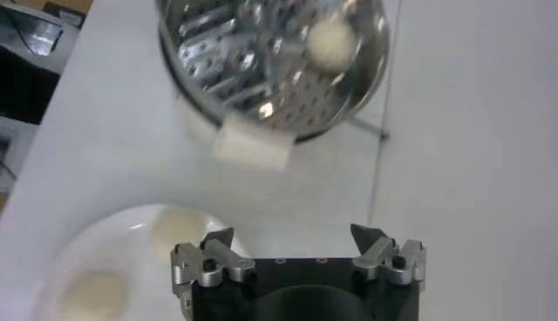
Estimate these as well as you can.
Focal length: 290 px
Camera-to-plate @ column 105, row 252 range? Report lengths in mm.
~426 millimetres
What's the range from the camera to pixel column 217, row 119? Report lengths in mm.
~345 millimetres
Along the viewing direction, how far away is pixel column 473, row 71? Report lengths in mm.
~455 millimetres
